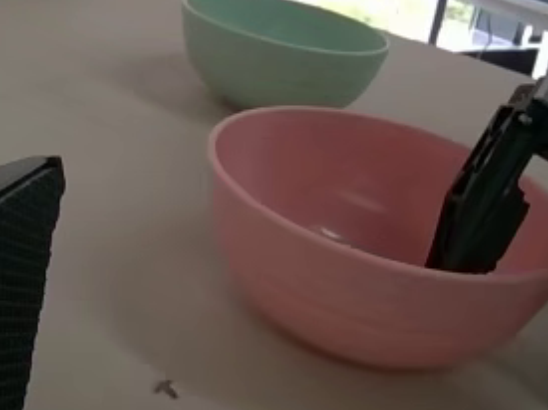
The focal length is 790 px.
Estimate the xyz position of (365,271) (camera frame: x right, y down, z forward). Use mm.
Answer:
(26, 19, 230)

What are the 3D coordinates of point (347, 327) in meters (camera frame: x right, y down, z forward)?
(0.022, 0.037, 0.246)

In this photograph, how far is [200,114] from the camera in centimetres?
45.7

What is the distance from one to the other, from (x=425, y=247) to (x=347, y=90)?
0.513 ft

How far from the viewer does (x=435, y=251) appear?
287mm

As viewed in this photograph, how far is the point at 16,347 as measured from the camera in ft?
0.286

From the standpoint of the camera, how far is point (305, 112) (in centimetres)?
33.2

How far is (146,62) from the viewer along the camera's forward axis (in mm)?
525

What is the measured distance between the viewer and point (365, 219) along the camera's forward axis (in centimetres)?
33.8

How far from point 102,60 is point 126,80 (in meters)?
0.036

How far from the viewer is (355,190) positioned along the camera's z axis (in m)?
0.341

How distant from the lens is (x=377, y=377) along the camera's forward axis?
0.267m

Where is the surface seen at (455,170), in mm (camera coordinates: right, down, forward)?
(75, -15, 328)

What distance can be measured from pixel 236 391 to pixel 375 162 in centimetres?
13.1

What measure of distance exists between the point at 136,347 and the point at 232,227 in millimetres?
48

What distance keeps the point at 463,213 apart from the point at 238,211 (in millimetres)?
80

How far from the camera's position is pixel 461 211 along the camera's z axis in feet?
0.902

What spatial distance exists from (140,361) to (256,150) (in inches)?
4.05
